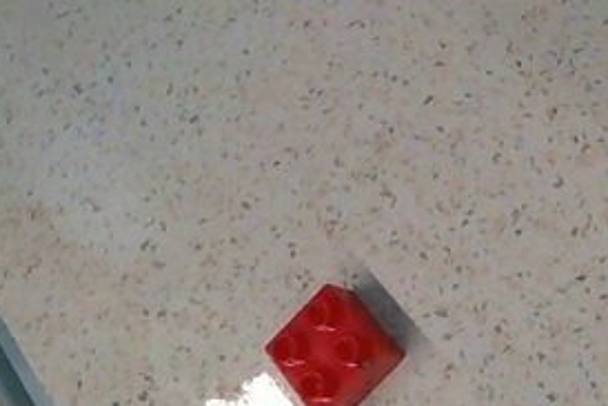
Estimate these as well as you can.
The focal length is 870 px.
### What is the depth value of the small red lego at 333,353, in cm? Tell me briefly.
The estimated depth of the small red lego at 333,353 from the camera is 27.9 cm.

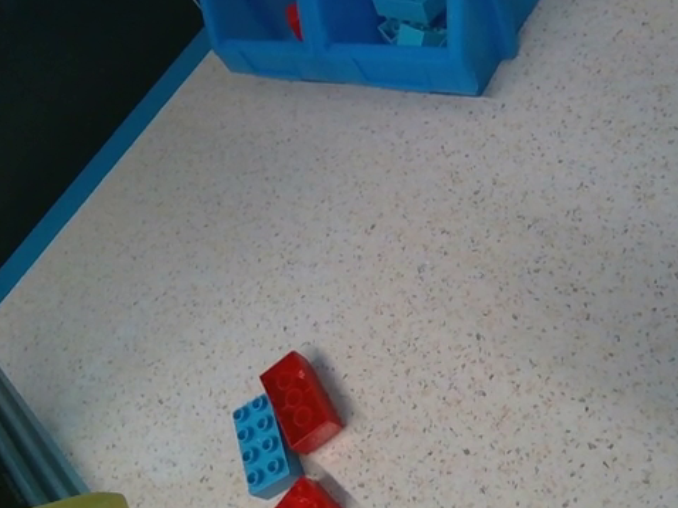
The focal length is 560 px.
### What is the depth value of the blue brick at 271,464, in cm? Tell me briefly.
The estimated depth of the blue brick at 271,464 from the camera is 35.5 cm.

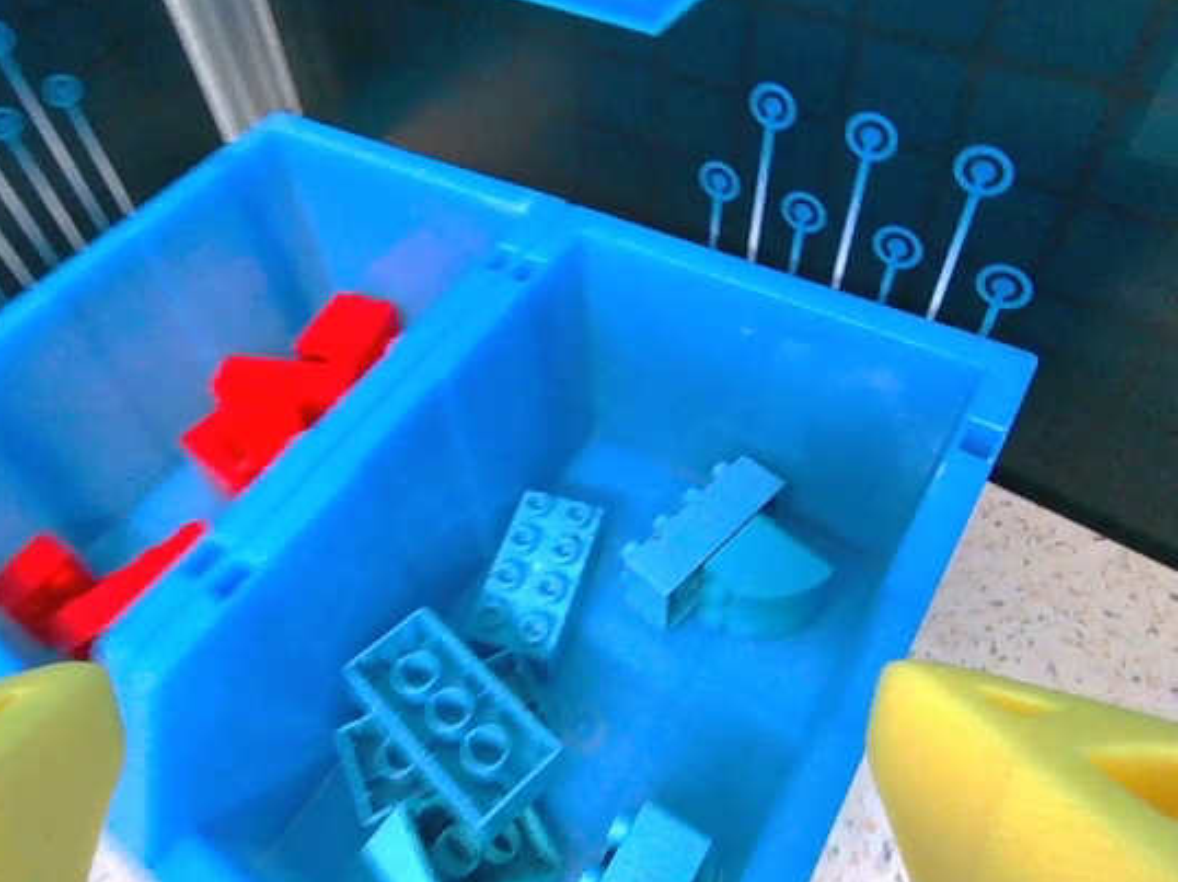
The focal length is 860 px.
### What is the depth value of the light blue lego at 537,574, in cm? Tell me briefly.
The estimated depth of the light blue lego at 537,574 from the camera is 31.0 cm.

